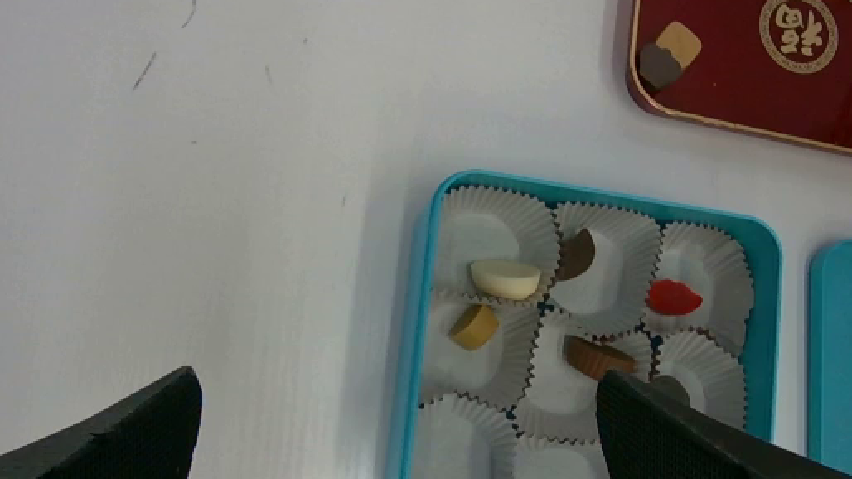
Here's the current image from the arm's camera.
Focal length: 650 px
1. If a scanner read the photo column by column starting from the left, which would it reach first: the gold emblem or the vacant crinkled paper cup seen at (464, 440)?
the vacant crinkled paper cup
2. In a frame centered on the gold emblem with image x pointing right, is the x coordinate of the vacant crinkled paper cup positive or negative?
negative
